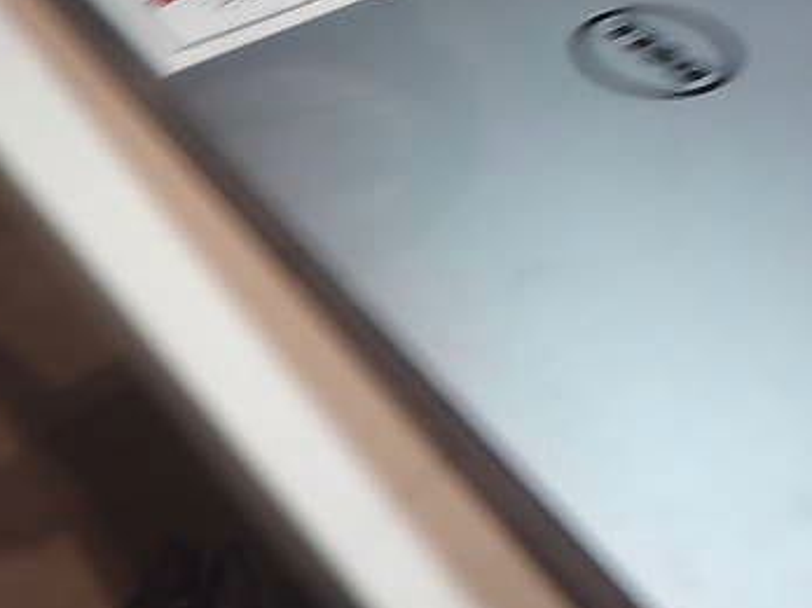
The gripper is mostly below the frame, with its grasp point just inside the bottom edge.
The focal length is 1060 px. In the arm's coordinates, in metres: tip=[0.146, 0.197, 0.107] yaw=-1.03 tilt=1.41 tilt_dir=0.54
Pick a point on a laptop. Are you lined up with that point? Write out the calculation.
Laptop: pixel (651, 146)
Going straight down, the gripper lands: below the picture
Error right in the picture ≈ 0.086 m
Error up in the picture ≈ 0.144 m
Picture right, in the arm's axes = (cos(yaw), sin(yaw)) = (cos(-1.03), sin(-1.03)) = (0.515, -0.857)
Picture up, in the arm's axes = (-sin(yaw), cos(yaw)) = (0.857, 0.515)
Move = error right · picture right + error up · picture up = 0.086 · (0.515, -0.857) + 0.144 · (0.857, 0.515) = (0.168, 0.000) m
New position = tip + move = (0.146, 0.197) + (0.168, 0.000) = (0.314, 0.197) m
Length of the move = √(0.168² + 0.000²) = 0.168 m
Lined up (within 0.02 m)? 0.168 ≥ 0.02, so no
